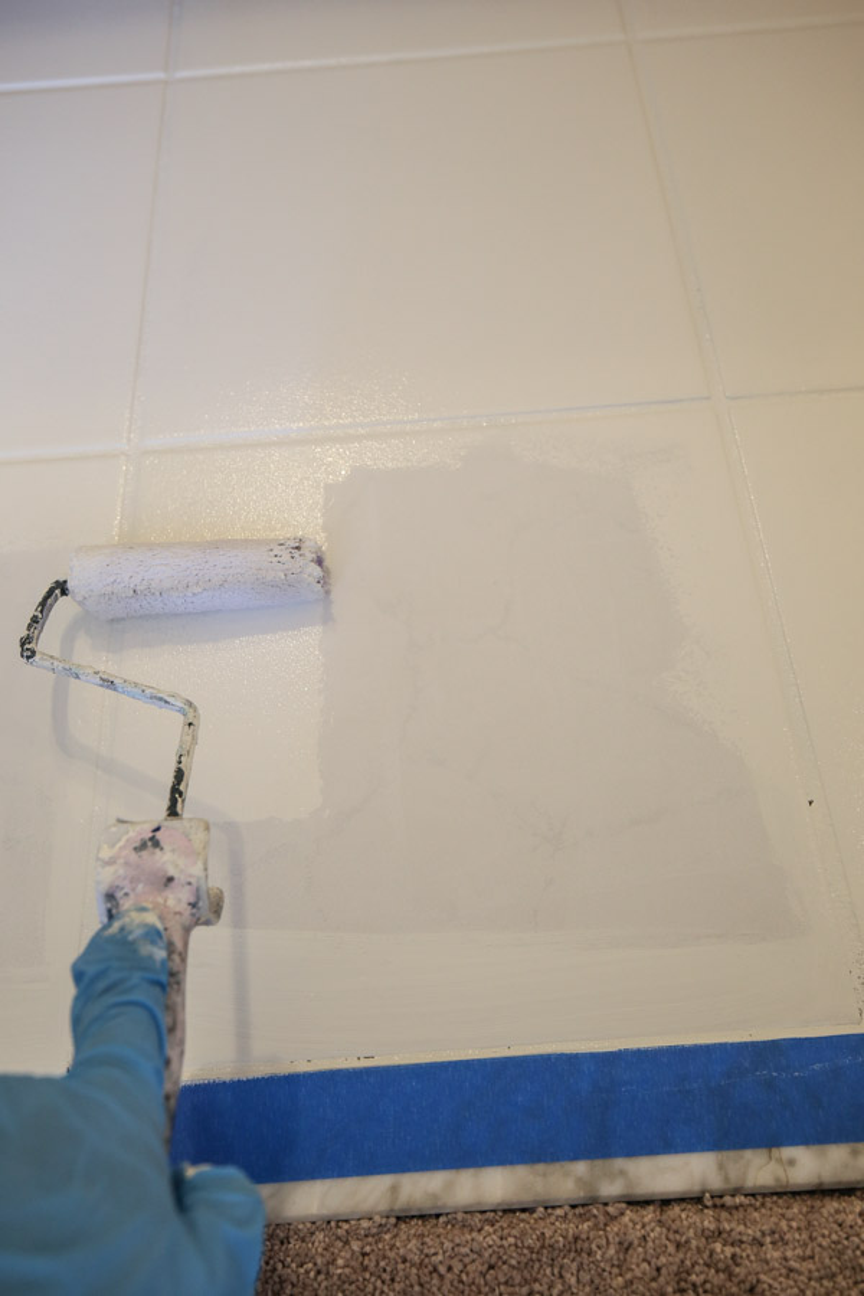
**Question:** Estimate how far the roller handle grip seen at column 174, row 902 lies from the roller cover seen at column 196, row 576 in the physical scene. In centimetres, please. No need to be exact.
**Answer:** 19

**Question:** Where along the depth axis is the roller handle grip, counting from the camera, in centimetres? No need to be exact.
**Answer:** 44

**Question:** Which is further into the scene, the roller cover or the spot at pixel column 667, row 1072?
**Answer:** roller cover

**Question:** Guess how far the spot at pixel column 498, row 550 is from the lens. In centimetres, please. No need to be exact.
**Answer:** 61

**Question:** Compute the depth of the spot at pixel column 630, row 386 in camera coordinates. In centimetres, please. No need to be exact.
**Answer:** 65

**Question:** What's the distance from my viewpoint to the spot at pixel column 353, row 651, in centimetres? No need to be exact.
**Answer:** 58

